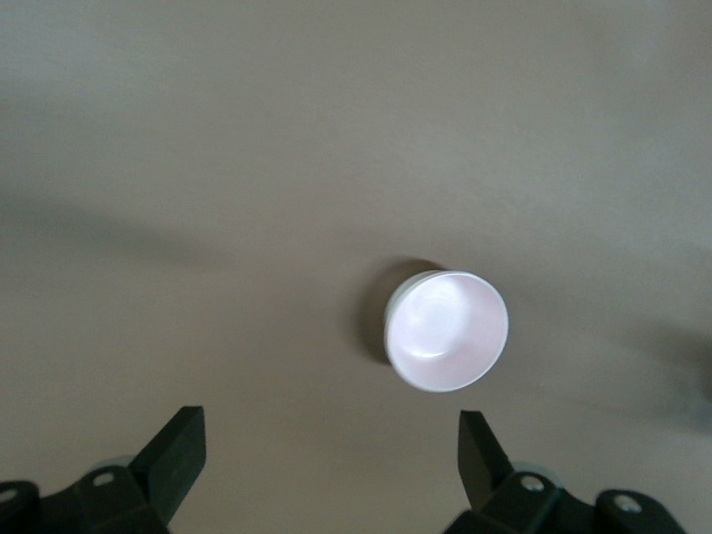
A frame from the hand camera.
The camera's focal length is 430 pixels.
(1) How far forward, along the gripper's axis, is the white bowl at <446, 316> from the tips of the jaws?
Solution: About 26.9 cm
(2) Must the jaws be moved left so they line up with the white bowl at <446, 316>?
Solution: No
